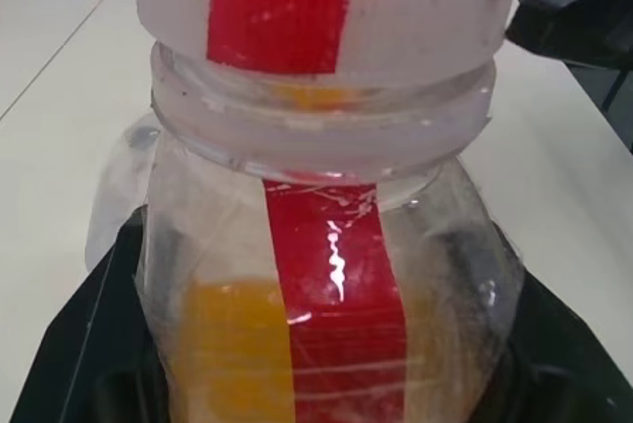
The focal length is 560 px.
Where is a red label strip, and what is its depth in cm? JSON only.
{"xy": [368, 412], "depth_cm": 5.9}
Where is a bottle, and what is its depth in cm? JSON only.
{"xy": [318, 352], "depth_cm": 5.7}
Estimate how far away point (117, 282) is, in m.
0.070
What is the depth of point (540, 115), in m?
0.354
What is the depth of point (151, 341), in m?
0.063
